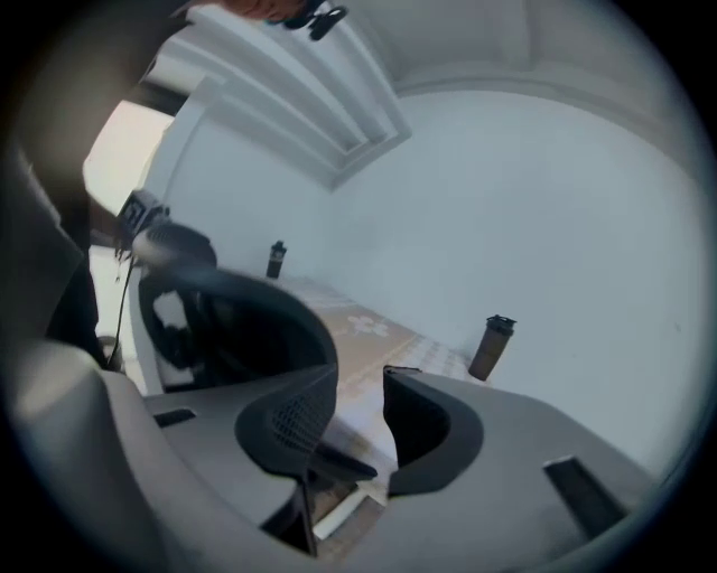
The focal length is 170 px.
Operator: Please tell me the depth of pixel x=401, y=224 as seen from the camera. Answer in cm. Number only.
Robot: 88.3
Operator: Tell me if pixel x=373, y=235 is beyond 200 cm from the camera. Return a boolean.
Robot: False
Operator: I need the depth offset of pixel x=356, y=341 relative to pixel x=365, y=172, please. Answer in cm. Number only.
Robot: -49.8
